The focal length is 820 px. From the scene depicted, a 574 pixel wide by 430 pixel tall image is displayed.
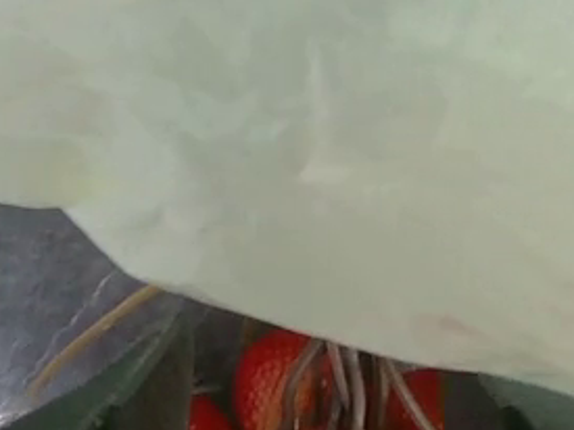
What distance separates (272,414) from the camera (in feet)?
0.648

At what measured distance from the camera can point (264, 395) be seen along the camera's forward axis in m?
0.205

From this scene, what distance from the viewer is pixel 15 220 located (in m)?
0.201

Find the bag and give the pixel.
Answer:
[374,42]

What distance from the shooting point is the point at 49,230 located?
0.205 meters
